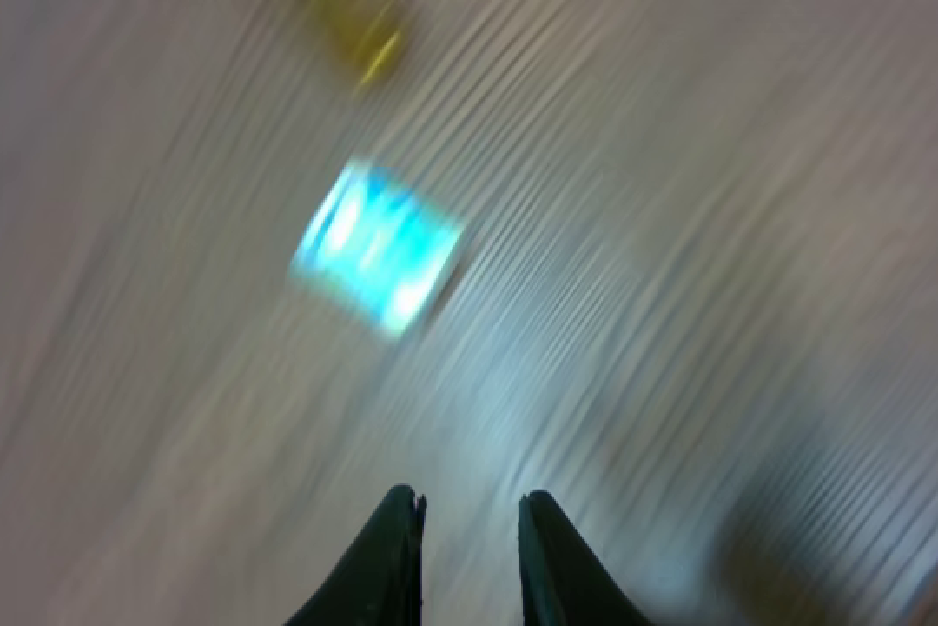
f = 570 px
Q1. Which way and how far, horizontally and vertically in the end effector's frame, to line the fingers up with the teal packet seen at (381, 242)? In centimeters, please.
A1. 6.0 centimeters left / 2.5 centimeters down

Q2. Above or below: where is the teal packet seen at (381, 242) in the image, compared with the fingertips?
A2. above

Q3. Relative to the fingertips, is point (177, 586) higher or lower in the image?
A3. lower

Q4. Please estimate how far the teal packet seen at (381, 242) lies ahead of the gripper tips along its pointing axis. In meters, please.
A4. ~0.228 meters

